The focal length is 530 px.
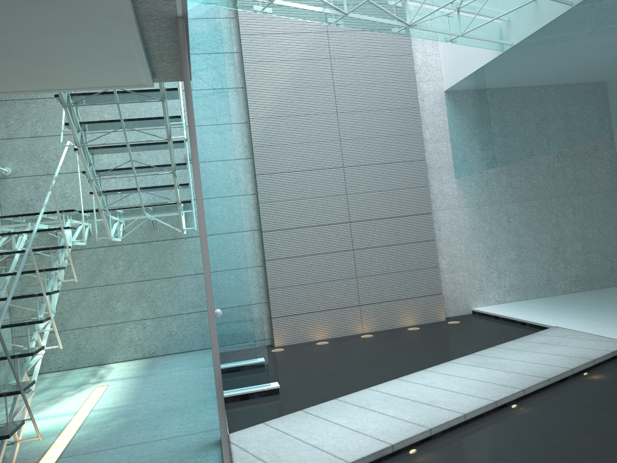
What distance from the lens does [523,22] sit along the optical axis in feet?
16.0

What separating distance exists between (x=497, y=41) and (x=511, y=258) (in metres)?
2.77

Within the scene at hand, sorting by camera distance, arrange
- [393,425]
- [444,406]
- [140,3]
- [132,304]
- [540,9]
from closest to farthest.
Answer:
[140,3], [393,425], [444,406], [540,9], [132,304]

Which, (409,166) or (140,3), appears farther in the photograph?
(409,166)

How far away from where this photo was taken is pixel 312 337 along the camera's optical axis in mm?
5804

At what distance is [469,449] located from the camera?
2622mm

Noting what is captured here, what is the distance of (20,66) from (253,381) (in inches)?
103

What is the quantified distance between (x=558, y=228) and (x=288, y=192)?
11.4 feet

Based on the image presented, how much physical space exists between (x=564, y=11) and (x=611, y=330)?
2672 mm

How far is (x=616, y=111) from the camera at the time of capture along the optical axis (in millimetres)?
3936

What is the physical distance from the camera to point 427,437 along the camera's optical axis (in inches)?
110

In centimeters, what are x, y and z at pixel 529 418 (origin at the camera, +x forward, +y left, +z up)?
(293, -121, -113)

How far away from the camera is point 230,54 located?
13.5 feet

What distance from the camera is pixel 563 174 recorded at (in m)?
6.76

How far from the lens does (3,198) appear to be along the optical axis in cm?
544

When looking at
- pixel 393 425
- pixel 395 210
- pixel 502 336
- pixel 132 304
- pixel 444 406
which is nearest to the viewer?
pixel 393 425

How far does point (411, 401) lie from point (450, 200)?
3.60 meters

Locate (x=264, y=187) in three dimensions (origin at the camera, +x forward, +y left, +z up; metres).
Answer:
(5.81, 0.48, 0.27)

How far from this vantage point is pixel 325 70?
604 cm

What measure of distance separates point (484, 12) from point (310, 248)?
2.91m

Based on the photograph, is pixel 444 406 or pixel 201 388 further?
pixel 201 388

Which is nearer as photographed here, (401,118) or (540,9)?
(540,9)

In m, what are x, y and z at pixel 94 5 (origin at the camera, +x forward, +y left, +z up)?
(1.97, 0.79, 0.76)
